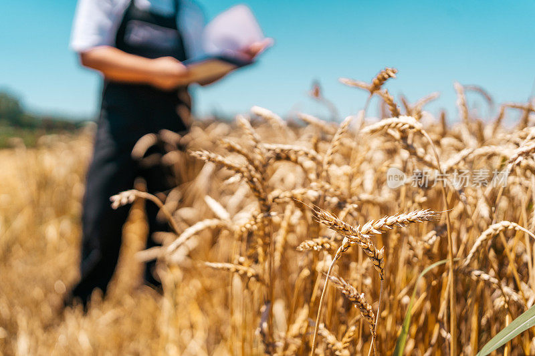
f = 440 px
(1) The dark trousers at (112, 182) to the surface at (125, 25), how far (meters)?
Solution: 0.69
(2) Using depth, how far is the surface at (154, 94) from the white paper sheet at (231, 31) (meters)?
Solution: 0.47
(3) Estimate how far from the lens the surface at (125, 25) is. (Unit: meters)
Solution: 1.90
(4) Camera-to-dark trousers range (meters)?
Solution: 1.96
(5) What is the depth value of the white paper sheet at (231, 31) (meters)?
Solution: 1.80
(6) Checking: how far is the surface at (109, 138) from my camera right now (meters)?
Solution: 1.95
